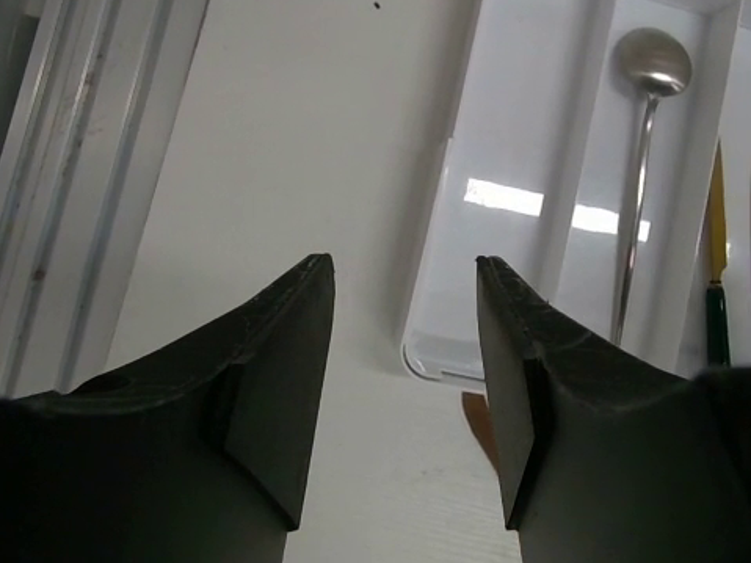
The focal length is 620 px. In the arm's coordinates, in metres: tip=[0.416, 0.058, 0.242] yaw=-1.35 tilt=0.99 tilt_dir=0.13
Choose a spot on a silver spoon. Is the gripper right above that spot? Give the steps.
Silver spoon: pixel (637, 182)
Going straight down, the gripper lands at: (364, 263)
Offset right in the image ~ 0.174 m
Offset up in the image ~ 0.051 m
Image right, in the arm's axes = (cos(yaw), sin(yaw)) = (cos(-1.35), sin(-1.35)) = (0.219, -0.976)
Image up, in the arm's axes = (-sin(yaw), cos(yaw)) = (0.976, 0.219)
Move = offset right * image right + offset up * image up = 0.174 * (0.219, -0.976) + 0.051 * (0.976, 0.219) = (0.088, -0.159) m
New position = tip + move = (0.416, 0.058) + (0.088, -0.159) = (0.504, -0.101) m
Distance to move = sqrt(0.088**2 + (-0.159)**2) = 0.182 m
Lined up (within 0.02 m)? 0.182 >= 0.02, so no
